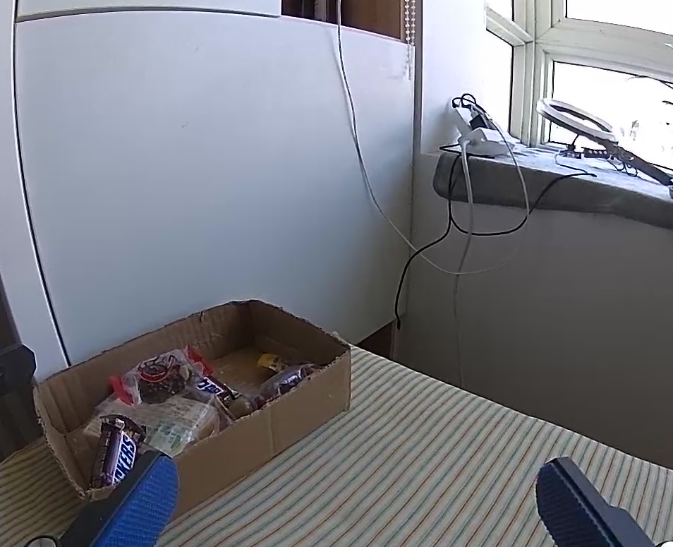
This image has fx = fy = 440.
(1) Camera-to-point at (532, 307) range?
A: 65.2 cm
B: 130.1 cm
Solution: A: 65.2 cm
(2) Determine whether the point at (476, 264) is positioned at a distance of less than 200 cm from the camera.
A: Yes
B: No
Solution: A: Yes
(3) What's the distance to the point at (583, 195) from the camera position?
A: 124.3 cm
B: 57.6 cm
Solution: B: 57.6 cm
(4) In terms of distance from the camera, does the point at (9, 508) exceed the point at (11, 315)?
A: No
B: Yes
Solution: A: No
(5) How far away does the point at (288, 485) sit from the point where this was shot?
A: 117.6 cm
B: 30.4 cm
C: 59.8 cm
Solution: B: 30.4 cm
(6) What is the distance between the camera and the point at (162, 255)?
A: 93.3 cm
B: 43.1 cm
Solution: B: 43.1 cm
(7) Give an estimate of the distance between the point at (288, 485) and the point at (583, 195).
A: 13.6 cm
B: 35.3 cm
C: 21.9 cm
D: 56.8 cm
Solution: D: 56.8 cm
